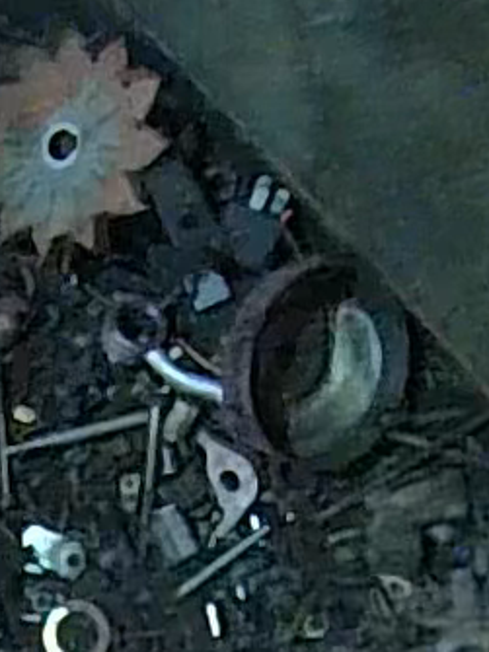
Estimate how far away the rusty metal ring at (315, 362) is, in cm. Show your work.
Opposite edges: (315, 255), (315, 470)
True size ≈ 10.1 cm
Apparent size = 470 - 255 = 215 px
Focal length ≈ 1190 px
Distance = focal length · true size / apparent size = 1190 · 10.1 / 215 = 55.9 cm
